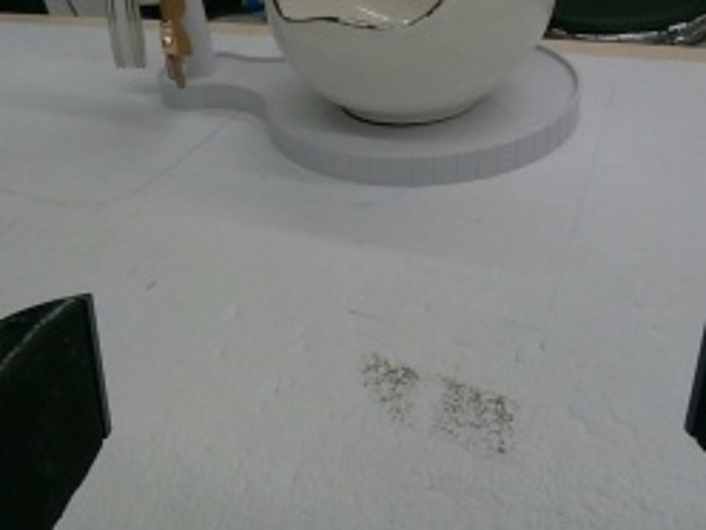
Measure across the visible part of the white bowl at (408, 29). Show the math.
Real size ≈ 11.8 cm
Opposite edges: (277, 38), (539, 38)
Size in pixels = 539 - 277 = 262 px
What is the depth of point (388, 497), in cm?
16.6
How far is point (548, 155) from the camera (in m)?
0.29
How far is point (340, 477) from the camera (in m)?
0.17
